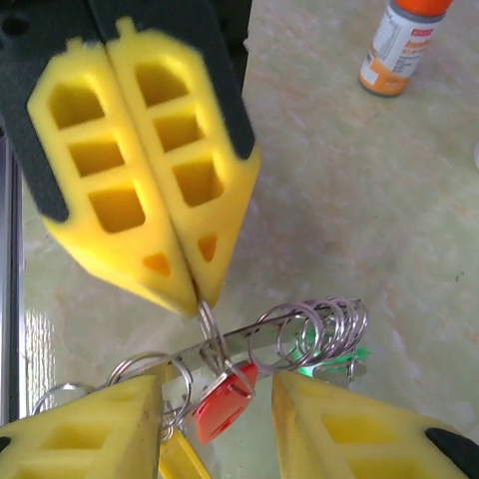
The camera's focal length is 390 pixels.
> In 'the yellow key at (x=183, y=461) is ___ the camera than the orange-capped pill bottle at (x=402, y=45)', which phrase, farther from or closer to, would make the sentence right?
Closer to
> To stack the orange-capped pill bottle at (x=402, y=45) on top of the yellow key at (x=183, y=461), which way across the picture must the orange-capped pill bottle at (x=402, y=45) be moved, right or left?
Left
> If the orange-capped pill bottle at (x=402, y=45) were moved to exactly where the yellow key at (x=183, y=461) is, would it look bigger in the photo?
Yes
